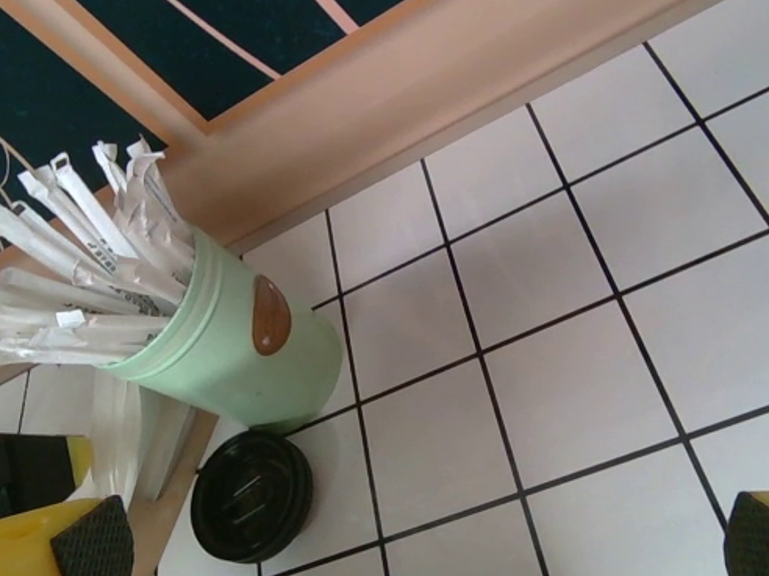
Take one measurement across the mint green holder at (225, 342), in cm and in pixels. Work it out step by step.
Actual size ≈ 9.5 cm
Edge pixels: (200, 408), (277, 289)
Size in pixels = sqrt((277 - 200)^2 + (408 - 289)^2) = 142 px
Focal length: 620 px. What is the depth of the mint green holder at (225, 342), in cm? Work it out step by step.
Distance = focal length * actual size / size in pixels = 620 * 9.5 / 142 = 41.5 cm
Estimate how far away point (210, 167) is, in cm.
55.1
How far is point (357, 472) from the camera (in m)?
0.434
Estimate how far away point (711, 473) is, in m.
0.332
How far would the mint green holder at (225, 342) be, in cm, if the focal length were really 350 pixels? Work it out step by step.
Distance = focal length * actual size / size in pixels = 350 * 9.5 / 142 = 23.4 cm
